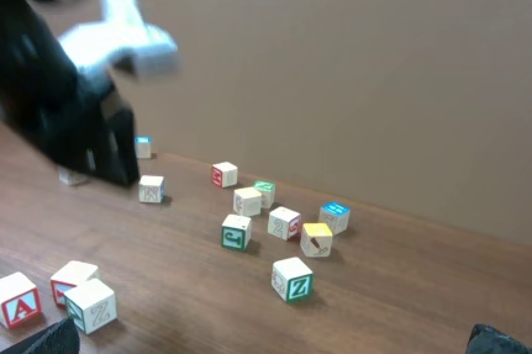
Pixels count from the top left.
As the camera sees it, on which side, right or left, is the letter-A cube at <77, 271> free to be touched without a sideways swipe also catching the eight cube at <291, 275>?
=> left
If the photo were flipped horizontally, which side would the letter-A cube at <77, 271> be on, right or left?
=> right
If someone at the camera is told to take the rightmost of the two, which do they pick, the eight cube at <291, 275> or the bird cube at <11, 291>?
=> the eight cube
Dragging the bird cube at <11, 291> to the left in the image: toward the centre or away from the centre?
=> away from the centre
